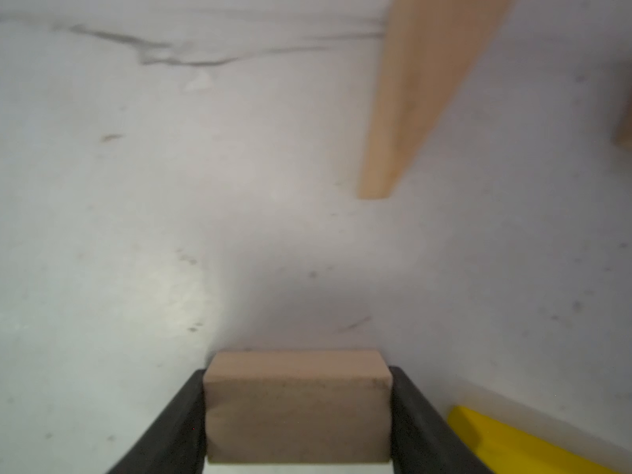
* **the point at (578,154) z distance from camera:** 10 cm
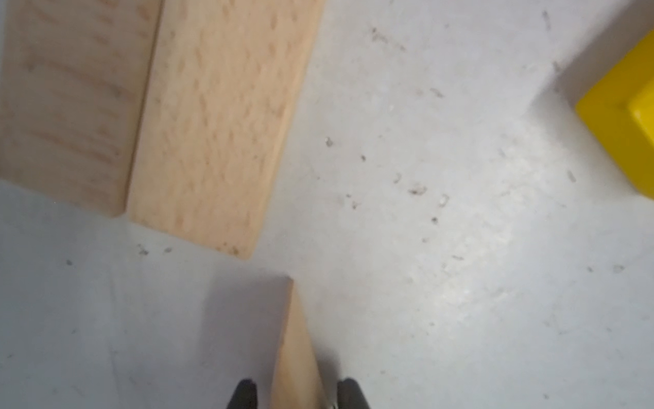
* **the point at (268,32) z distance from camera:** 6 cm
